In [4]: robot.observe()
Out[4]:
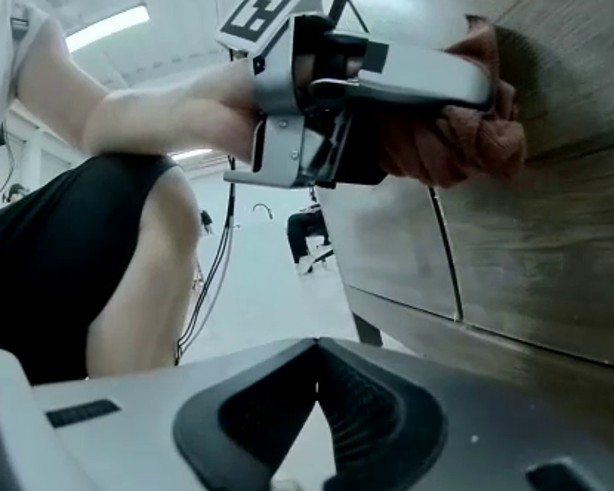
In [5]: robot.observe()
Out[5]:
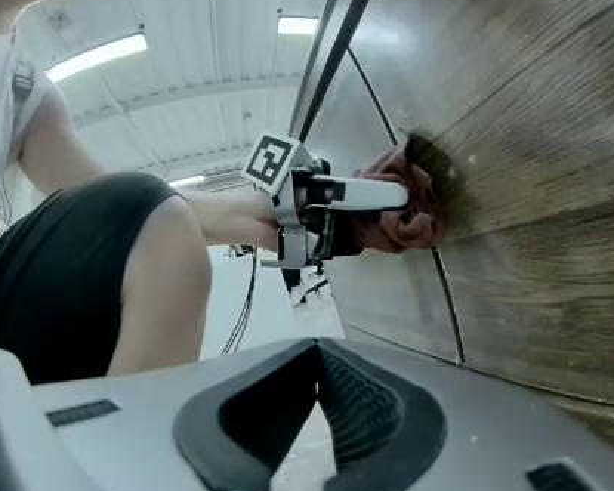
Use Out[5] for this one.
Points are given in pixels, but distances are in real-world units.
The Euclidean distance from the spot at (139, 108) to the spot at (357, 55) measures three hundred twenty-five centimetres.
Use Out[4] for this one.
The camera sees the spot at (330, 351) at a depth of nine centimetres.
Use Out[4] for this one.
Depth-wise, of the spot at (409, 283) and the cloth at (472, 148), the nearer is the cloth at (472, 148).
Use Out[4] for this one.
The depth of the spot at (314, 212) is two hundred twenty-eight centimetres.
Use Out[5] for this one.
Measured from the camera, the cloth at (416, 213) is twenty centimetres away.
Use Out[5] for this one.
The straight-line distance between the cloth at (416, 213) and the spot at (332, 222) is eleven centimetres.
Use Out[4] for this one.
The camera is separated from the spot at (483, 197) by fifteen centimetres.
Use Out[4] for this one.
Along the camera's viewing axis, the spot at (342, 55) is eleven centimetres out.
